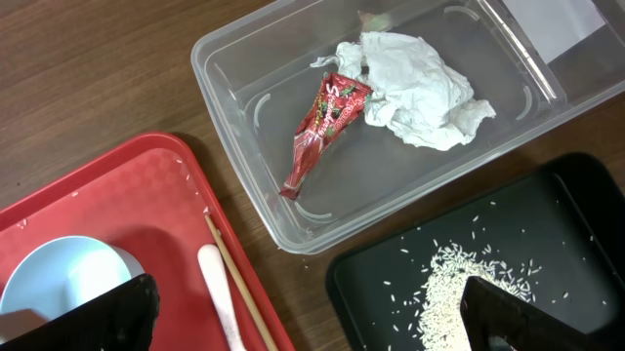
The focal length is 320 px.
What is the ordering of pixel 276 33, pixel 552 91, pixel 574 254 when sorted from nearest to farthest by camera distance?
pixel 276 33, pixel 574 254, pixel 552 91

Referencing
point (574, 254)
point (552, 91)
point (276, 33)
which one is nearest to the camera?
point (276, 33)

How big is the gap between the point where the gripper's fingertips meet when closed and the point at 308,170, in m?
0.222

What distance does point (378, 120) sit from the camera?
1.033 ft

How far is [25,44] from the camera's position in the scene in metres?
0.373

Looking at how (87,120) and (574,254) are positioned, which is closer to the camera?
(574,254)

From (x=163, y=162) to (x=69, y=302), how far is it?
161 mm

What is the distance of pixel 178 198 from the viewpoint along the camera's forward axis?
0.327 m

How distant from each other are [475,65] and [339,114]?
16.2 centimetres

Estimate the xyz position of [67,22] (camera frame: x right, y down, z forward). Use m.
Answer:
(-0.290, -0.182, 0.376)

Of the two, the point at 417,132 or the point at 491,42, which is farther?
the point at 491,42

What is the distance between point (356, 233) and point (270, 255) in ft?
0.289

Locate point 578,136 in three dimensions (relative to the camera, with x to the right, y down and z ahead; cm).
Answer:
(27.7, -3.9, 32.3)

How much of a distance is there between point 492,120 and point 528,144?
0.144ft

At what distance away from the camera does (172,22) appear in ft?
1.215

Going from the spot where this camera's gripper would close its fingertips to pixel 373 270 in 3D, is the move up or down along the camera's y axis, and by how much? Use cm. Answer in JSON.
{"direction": "down", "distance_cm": 5.8}

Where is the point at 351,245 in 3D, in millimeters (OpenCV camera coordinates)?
(41, 70, 313)

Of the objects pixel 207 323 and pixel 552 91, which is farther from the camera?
pixel 552 91

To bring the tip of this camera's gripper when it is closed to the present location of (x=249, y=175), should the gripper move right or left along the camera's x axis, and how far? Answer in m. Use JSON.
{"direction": "left", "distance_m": 0.043}

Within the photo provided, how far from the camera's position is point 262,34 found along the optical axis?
267 mm

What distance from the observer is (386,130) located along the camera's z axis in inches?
13.08

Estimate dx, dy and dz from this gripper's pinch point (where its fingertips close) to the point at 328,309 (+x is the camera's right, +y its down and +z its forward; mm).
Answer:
(19, 95, 209)

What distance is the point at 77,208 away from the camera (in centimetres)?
33.0

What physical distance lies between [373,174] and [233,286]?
17.7 centimetres

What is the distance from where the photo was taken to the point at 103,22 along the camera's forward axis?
37.4cm

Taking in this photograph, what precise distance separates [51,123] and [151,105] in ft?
0.383

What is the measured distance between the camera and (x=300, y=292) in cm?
30.8
